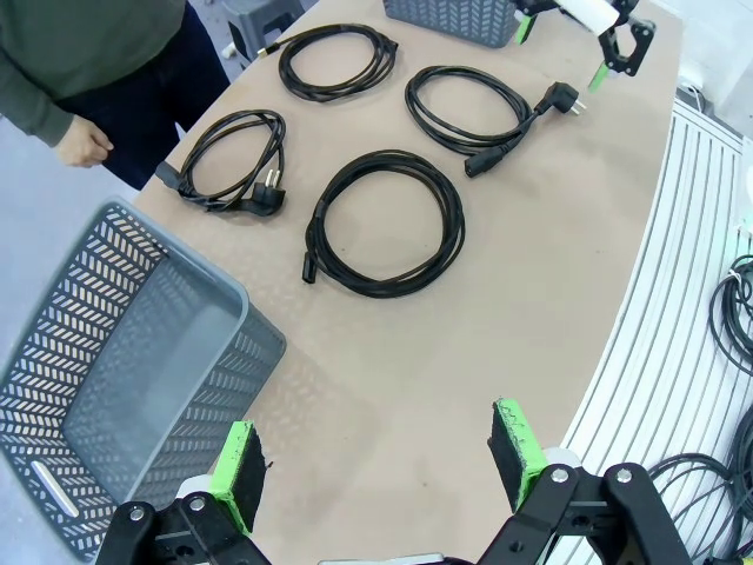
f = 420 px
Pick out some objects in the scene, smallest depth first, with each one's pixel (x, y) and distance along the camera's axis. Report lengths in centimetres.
gray plastic basket: [135, 367]; 42.8 cm
coiled black cable: [319, 254]; 43.6 cm
coiled black cable: [695, 462]; 46.9 cm
coiled black cable: [450, 137]; 47.2 cm
coiled black cable: [246, 194]; 47.8 cm
coiled black cable: [733, 294]; 51.9 cm
coiled black cable: [384, 60]; 52.9 cm

